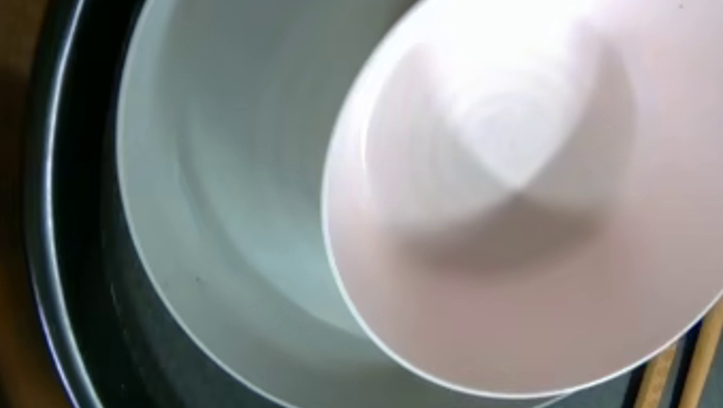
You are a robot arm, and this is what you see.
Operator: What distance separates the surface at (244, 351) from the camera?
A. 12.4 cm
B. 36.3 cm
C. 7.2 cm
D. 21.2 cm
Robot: D
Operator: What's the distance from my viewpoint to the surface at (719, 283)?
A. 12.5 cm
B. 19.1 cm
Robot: B
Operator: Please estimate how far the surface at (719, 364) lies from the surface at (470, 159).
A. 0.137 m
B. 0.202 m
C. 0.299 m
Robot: A
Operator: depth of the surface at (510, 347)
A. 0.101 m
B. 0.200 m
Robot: B
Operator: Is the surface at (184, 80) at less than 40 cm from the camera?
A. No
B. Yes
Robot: B
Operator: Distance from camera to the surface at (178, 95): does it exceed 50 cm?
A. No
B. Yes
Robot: A
